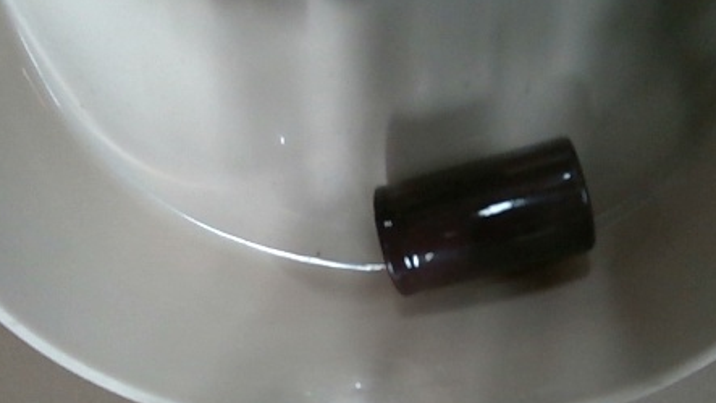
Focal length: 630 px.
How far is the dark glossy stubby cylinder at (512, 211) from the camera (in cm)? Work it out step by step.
Physical size ≈ 5.5 cm
Endpoints: (381, 247), (587, 192)
Size in pixels = √((587 − 381)² + (247 − 192)²) = 213 px
Distance = focal length × physical size / size in pixels = 630 × 5.5 / 213 = 16.3 cm
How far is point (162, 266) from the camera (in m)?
0.167
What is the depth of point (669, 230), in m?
0.160
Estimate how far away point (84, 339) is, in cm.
14.2
